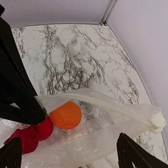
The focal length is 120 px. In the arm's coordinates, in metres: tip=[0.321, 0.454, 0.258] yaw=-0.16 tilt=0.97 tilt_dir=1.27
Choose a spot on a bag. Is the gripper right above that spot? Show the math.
Bag: at (109, 126)
Where the gripper would land: (50, 143)
Offset right in the picture ≈ 0.182 m
Offset up in the picture ≈ 0.050 m
Picture right, in the arm's axes = (cos(yaw), sin(yaw)) = (cos(-0.16), sin(-0.16)) = (0.987, -0.159)
Picture up, in the arm's axes = (-sin(yaw), cos(yaw)) = (0.159, 0.987)
Move = offset right × picture right + offset up × picture up = 0.182 × (0.987, -0.159) + 0.050 × (0.159, 0.987) = (0.188, 0.020) m
New position = tip + move = (0.321, 0.454) + (0.188, 0.020) = (0.509, 0.474) m
Length of the move = √(0.188² + 0.020²) = 0.189 m
Lined up (within 0.02 m)? 0.189 ≥ 0.02, so no
